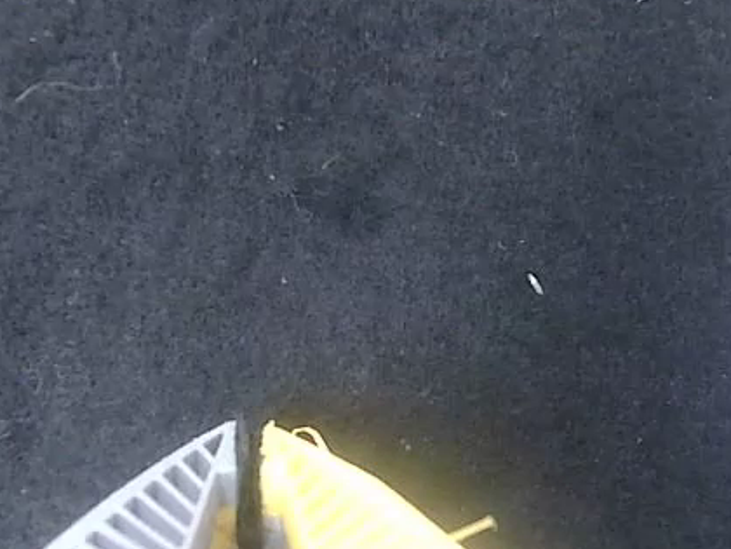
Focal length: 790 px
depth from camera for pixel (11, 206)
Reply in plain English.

Pixel (11, 206) appears at a camera distance of 0.132 m.

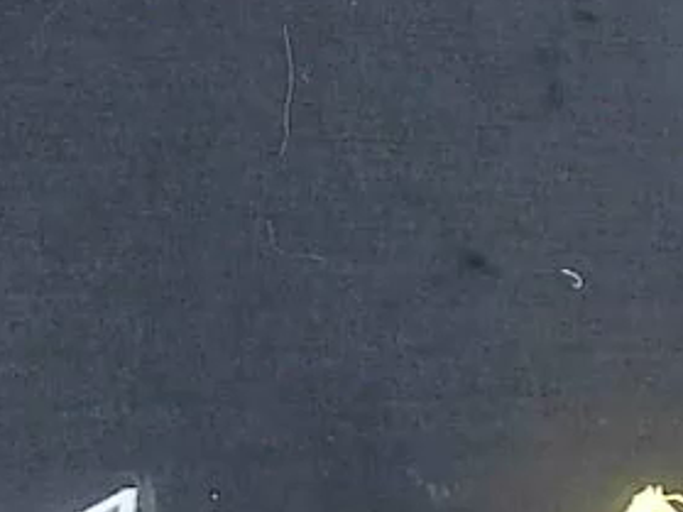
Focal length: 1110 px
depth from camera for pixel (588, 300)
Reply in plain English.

Pixel (588, 300) appears at a camera distance of 0.347 m.

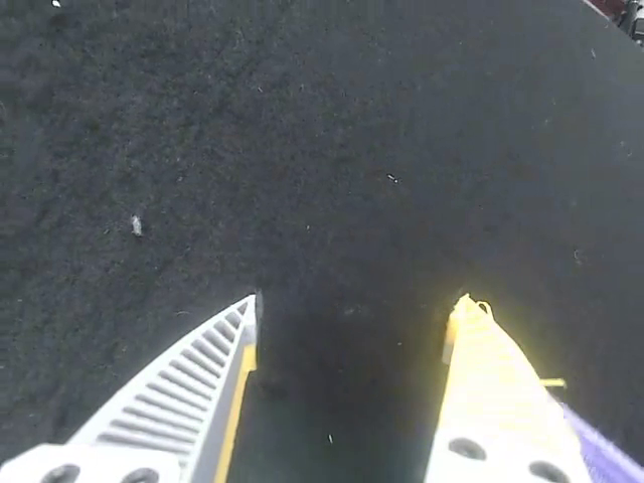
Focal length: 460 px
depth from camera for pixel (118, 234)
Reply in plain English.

Pixel (118, 234) appears at a camera distance of 0.207 m.

